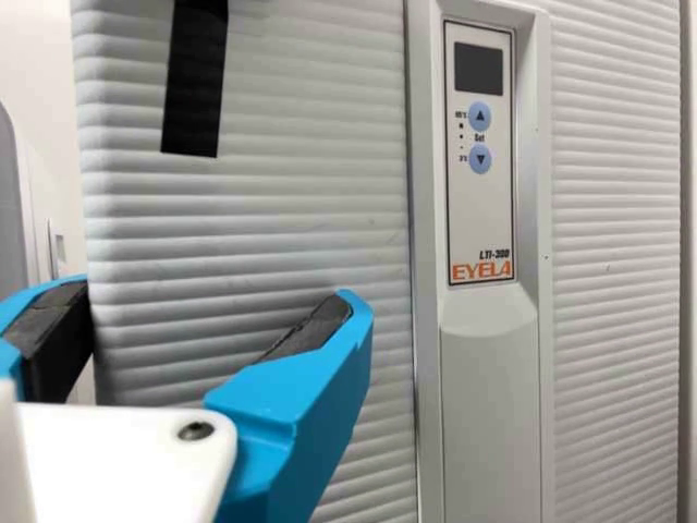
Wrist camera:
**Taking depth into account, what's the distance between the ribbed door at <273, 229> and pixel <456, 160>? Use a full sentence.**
The real-world distance between the ribbed door at <273, 229> and pixel <456, 160> is approximately 3.0 centimeters.

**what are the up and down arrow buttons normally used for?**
they're used to raise or lower the temperature setting.

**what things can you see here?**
ribbed panels, control panel, black tape, blue gripper fingers

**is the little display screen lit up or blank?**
blank

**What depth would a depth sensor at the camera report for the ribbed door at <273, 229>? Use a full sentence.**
The camera sees the ribbed door at <273, 229> at a depth of 6.3 centimeters.

